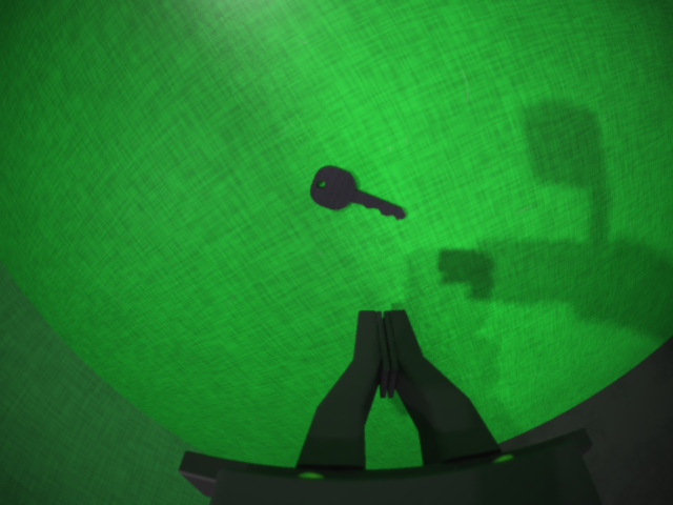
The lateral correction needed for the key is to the left.
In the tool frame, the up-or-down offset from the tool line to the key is 3.0cm up.
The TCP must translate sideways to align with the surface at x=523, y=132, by 7.4cm to the right.
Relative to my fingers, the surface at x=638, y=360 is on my right.
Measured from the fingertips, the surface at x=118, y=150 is 15.4cm away.
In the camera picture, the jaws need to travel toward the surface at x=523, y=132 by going up.
